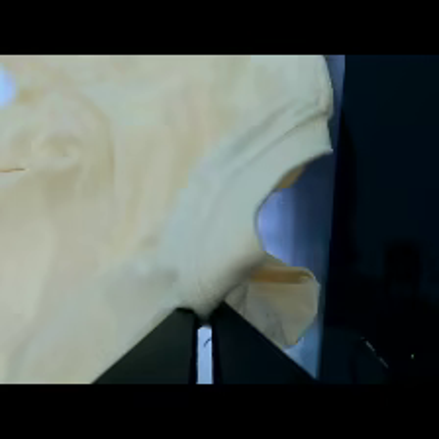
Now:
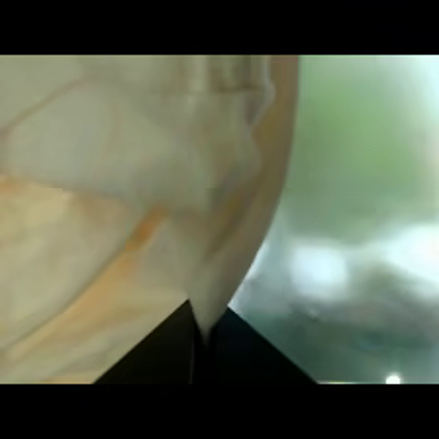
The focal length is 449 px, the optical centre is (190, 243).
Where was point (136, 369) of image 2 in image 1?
on the gripper
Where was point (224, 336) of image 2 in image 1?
on the gripper
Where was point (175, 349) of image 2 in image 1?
on the gripper
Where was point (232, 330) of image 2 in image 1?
on the gripper
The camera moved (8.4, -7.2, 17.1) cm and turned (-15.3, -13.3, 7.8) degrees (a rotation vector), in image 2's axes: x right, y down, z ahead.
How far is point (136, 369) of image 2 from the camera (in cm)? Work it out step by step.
In image 1: it moves with the camera, so can't triangulate
Depth by eye: about 10.9 cm
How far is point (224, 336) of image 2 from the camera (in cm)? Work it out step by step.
In image 1: it moves with the camera, so can't triangulate
Depth by eye: about 12.9 cm
